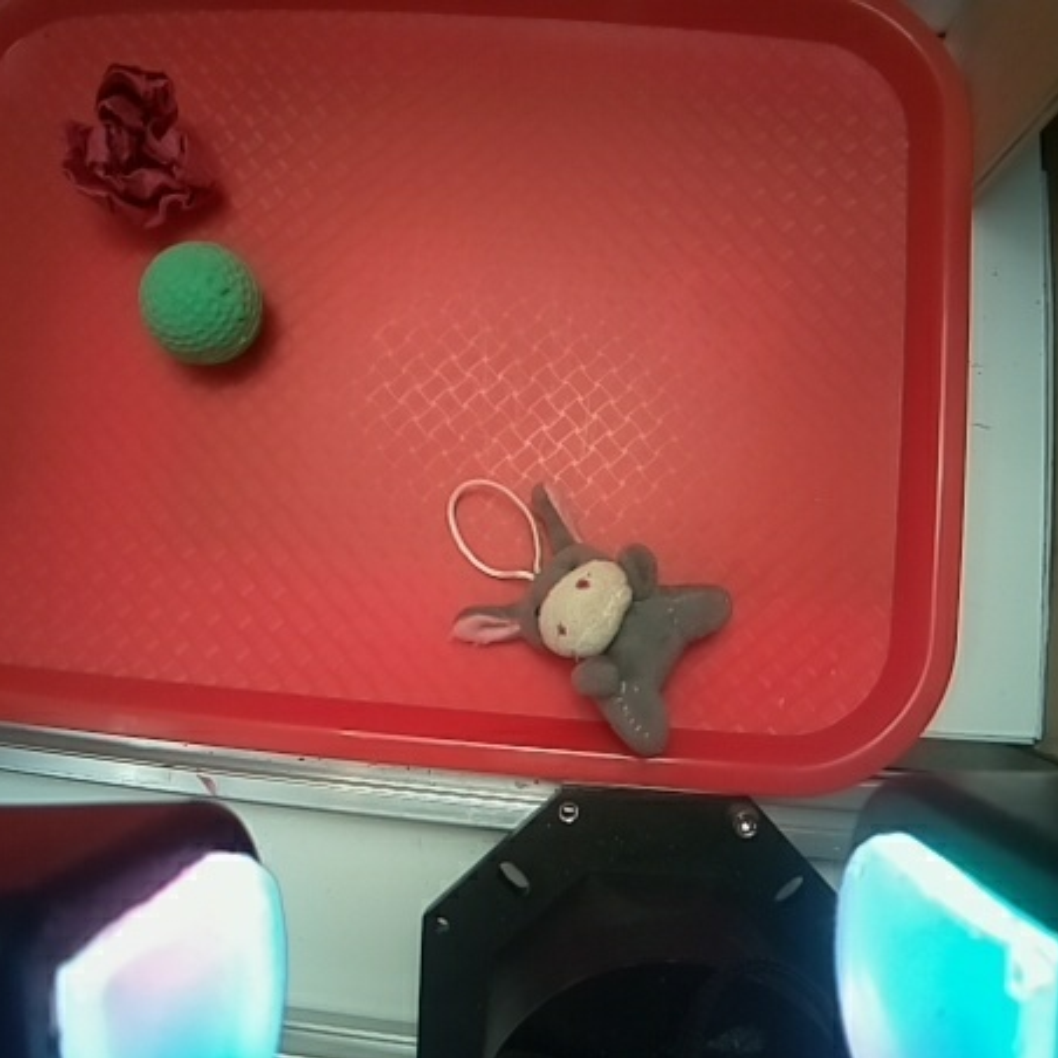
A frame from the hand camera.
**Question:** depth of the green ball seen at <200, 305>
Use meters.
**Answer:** 0.250 m.

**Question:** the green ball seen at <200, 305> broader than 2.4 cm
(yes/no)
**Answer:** Yes.

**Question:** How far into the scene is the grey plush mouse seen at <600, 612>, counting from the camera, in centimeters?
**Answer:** 24.1 cm.

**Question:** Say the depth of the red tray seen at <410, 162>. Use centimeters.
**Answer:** 28.8 cm.

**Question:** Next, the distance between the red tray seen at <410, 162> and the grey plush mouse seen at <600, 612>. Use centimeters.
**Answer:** 18.7 cm.

